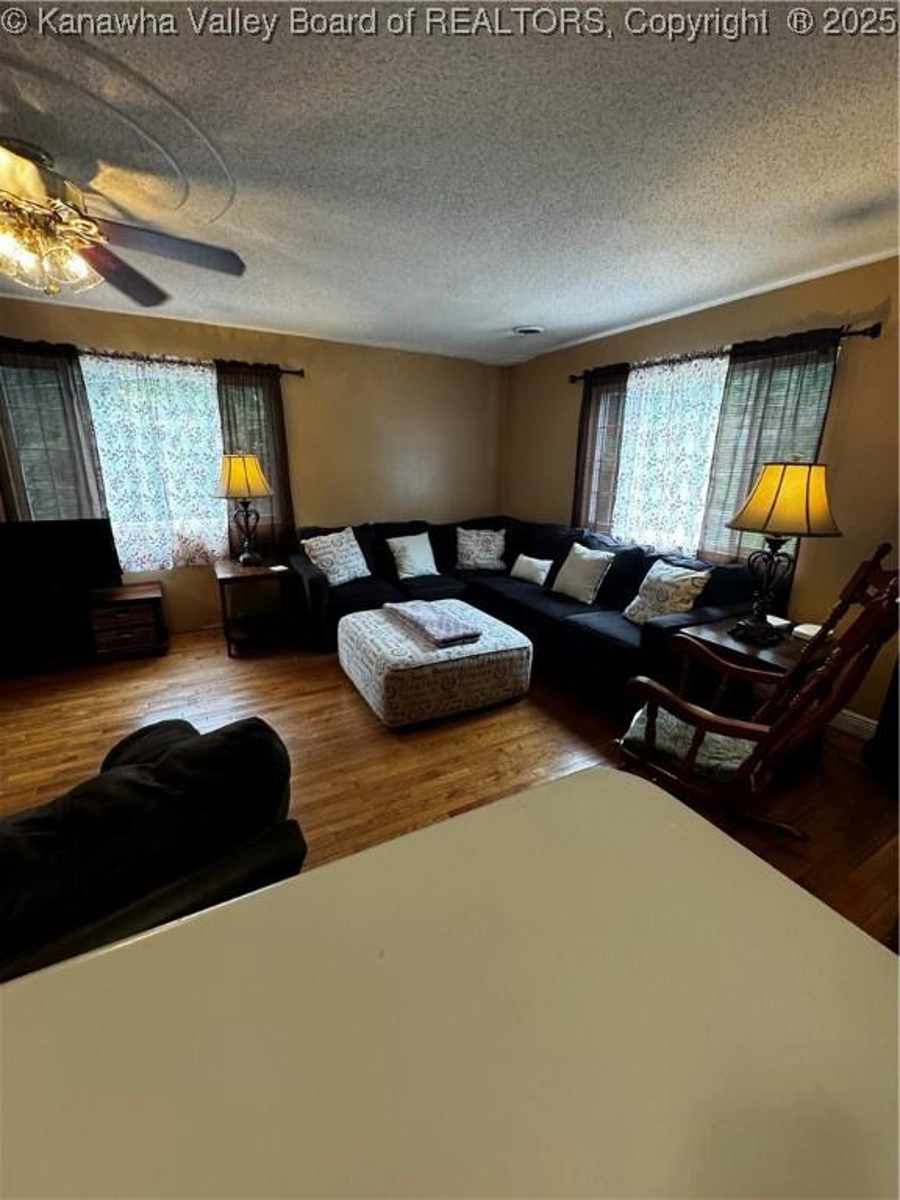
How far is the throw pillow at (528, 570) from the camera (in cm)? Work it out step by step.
Edge pixels: (513, 563), (548, 574)
True size ≈ 30.5 cm
Size in the image = √((548 − 513)² + (574 − 563)²) = 37 px
Focal length ≈ 500 px
Depth = focal length × true size ÷ size in the image = 500 × 30.5 ÷ 37 = 412.2 cm
